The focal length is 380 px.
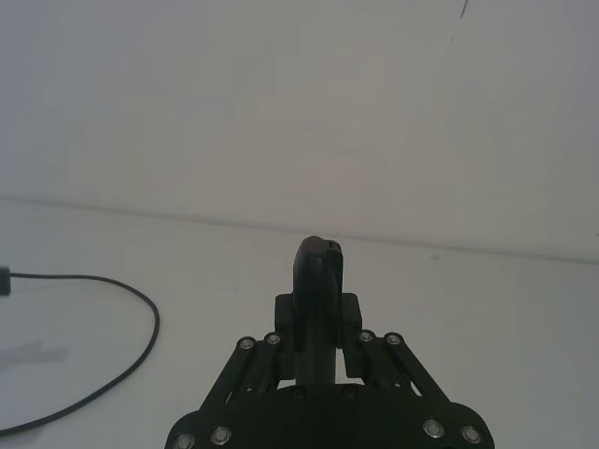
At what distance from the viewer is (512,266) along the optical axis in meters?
0.504

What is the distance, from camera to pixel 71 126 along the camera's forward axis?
1.942 ft

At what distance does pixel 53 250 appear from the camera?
521mm

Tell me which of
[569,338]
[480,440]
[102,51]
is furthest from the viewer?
[102,51]

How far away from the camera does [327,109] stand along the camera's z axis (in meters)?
0.504

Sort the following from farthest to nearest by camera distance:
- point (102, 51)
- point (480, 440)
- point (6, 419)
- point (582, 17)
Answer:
1. point (102, 51)
2. point (582, 17)
3. point (6, 419)
4. point (480, 440)

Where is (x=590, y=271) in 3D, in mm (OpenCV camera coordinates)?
(383, 61, 498)

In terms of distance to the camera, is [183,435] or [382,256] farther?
[382,256]

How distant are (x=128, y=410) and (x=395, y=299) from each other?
0.286m

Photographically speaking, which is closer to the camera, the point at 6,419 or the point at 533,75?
the point at 6,419

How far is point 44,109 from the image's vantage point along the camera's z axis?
58.7 centimetres

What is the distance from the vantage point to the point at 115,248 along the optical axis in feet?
1.738

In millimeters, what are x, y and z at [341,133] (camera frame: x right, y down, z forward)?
(56, -122, 514)

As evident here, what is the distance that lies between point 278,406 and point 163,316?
0.327m

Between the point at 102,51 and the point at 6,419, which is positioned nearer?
the point at 6,419

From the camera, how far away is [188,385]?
0.320 metres

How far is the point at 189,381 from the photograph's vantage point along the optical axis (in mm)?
324

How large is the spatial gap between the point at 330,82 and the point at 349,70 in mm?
27

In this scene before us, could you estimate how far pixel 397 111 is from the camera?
0.487m

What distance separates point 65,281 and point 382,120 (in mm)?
439

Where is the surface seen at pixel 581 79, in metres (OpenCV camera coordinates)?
(0.322, -0.167, 0.434)

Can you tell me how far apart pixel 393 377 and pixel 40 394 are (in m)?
0.317

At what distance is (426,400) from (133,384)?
11.40 inches
